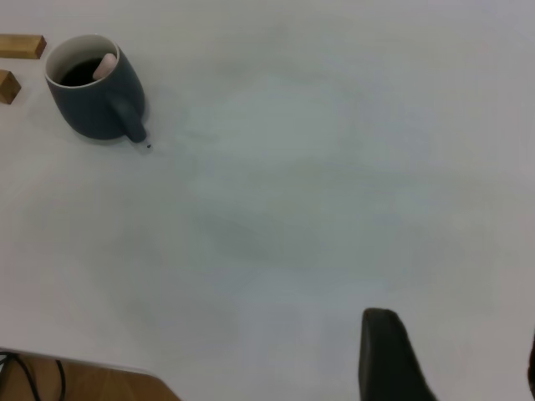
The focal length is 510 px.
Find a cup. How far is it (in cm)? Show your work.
Pixel: (96, 100)
Edges: (60, 110), (137, 76)
Size in the image = √((137 − 60)² + (110 − 76)²) = 84 px
Actual size ≈ 9.3 cm
Distance = focal length × actual size / size in the image = 510 × 9.3 / 84 = 56.5 cm
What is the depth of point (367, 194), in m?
0.55
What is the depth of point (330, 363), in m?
0.47
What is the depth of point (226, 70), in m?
0.65
